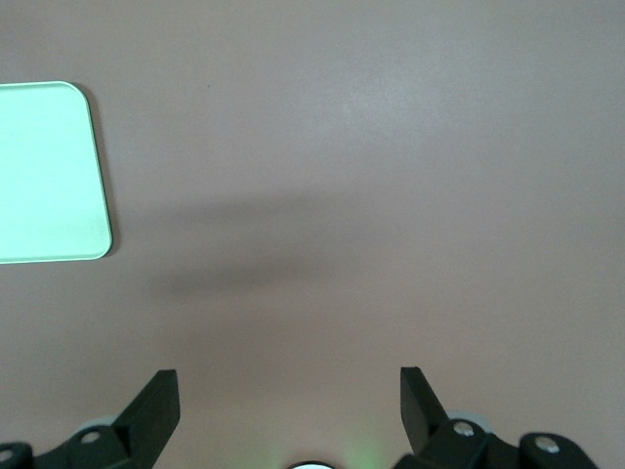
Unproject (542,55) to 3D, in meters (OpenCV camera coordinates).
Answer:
(0.314, -0.250, 0.517)

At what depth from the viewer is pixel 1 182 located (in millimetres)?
576

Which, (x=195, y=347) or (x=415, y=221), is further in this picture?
(x=195, y=347)

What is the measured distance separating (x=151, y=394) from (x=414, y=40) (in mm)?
542

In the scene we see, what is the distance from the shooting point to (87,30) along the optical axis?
52.6cm

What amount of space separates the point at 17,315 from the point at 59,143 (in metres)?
0.306

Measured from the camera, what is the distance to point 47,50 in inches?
20.99

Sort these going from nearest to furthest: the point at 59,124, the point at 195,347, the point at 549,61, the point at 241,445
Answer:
1. the point at 549,61
2. the point at 59,124
3. the point at 195,347
4. the point at 241,445

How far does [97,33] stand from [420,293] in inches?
24.04

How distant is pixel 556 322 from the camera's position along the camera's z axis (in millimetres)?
609

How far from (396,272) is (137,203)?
0.418 m

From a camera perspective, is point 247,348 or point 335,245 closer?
point 335,245

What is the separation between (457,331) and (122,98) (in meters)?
0.630

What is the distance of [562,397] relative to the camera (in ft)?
2.101

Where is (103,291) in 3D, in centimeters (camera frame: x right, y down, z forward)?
(-34.9, 9.1, 61.7)

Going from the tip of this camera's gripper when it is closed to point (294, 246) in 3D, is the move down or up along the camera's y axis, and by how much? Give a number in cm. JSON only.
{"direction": "up", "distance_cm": 4.3}

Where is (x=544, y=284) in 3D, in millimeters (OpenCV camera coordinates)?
(364, 77, 594)

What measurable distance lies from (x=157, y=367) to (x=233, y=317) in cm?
16.9

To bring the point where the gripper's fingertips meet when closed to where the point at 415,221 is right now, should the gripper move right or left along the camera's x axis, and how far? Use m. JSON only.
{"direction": "right", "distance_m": 0.164}

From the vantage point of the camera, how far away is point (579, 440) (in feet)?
2.164

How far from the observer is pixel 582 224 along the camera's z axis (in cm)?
57.0

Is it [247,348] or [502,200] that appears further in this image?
[247,348]

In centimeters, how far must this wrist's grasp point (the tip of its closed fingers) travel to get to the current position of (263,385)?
53.1

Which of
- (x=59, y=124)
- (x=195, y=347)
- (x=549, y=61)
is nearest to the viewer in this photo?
(x=549, y=61)

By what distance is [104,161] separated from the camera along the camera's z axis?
568 mm

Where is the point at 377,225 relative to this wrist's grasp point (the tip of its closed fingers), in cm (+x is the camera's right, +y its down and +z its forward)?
(10.6, -7.6, 41.6)

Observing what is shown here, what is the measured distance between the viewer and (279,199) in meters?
0.574
